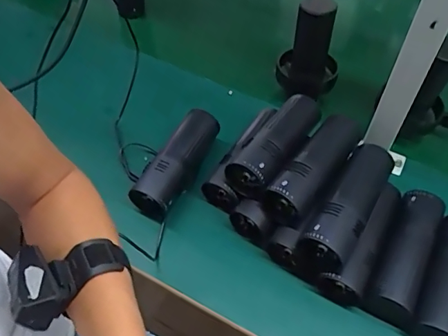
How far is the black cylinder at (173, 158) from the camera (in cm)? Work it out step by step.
Opposite edges: (213, 116), (141, 211)
Actual span ≈ 16.7 cm
Span in the image = √((213 − 141)² + (211 − 116)²) = 119 px
Focal length ≈ 440 px
Distance = focal length × actual span ÷ span in the image = 440 × 16.7 ÷ 119 = 61.7 cm
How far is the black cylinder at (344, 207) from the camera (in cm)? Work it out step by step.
Opposite edges: (385, 150), (313, 268)
Actual span ≈ 16.5 cm
Span in the image = √((385 − 313)² + (268 − 150)²) = 138 px
Distance = focal length × actual span ÷ span in the image = 440 × 16.5 ÷ 138 = 52.6 cm
